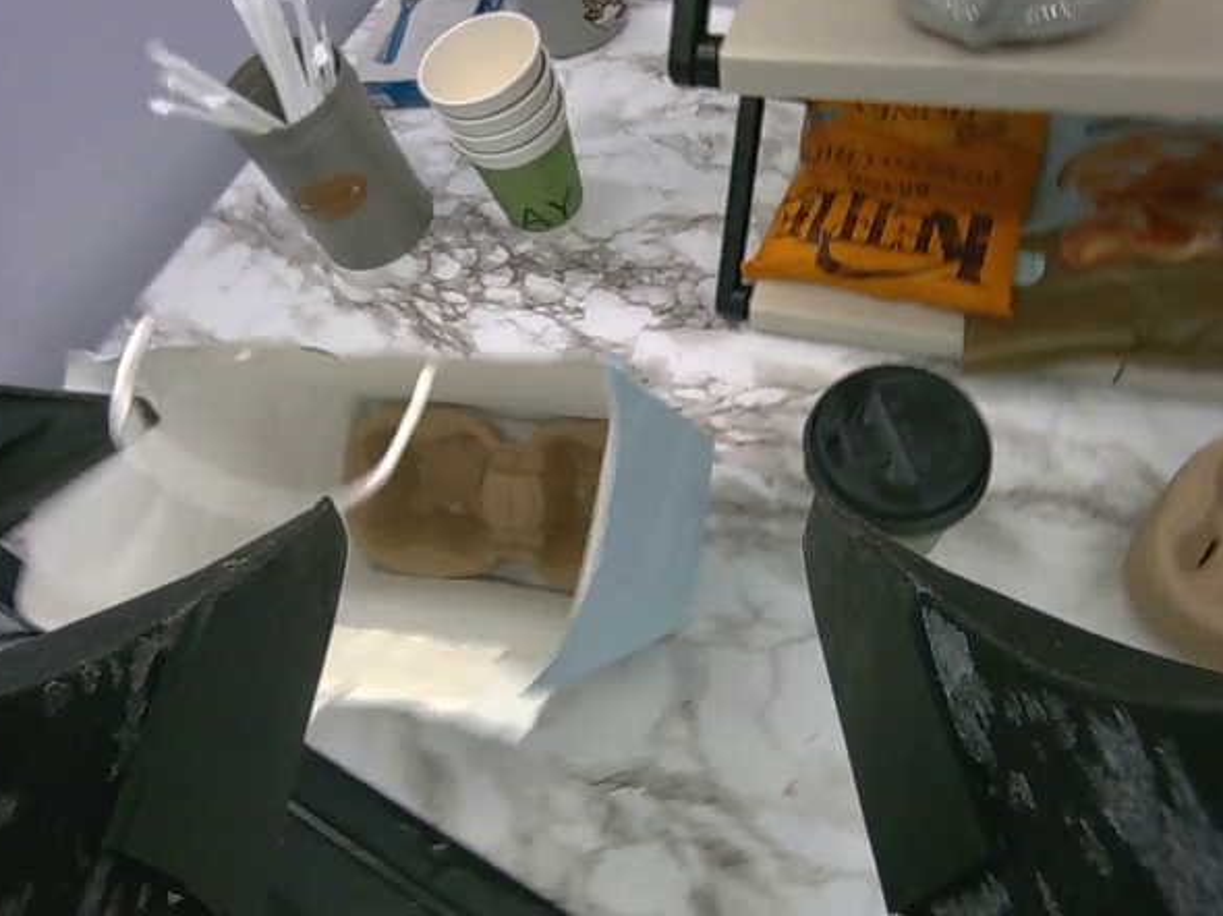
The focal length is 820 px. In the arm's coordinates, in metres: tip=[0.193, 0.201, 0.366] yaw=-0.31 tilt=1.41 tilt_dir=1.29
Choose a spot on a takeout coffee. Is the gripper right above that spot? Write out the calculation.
Takeout coffee: pixel (896, 450)
Spot straight below the gripper: (741, 776)
Gap right in the picture ≈ 0.097 m
Gap up in the picture ≈ 0.127 m
Picture right, in the arm's axes = (cos(yaw), sin(yaw)) = (cos(-0.31), sin(-0.31)) = (0.952, -0.305)
Picture up, in the arm's axes = (-sin(yaw), cos(yaw)) = (0.305, 0.952)
Move = gap right × picture right + gap up × picture up = 0.097 × (0.952, -0.305) + 0.127 × (0.305, 0.952) = (0.131, 0.091) m
New position = tip + move = (0.193, 0.201) + (0.131, 0.091) = (0.324, 0.292) m
Distance to move = √(0.131² + 0.091²) = 0.160 m
Lined up (within 0.02 m)? 0.160 ≥ 0.02, so no
